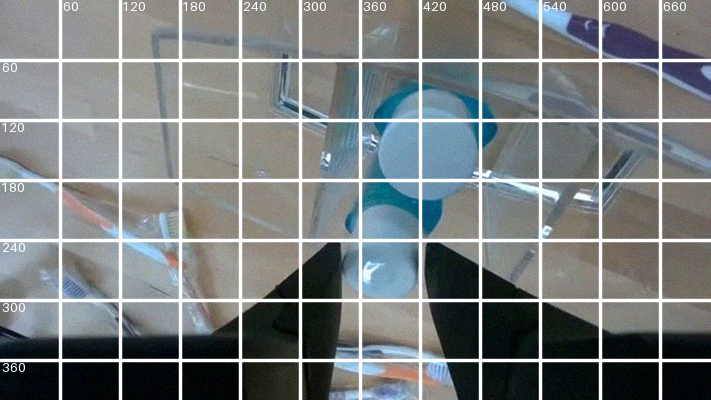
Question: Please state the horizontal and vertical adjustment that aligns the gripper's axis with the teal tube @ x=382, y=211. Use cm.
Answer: left 0.2 / up 1.6

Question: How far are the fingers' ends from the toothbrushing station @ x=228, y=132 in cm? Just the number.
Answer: 14.2

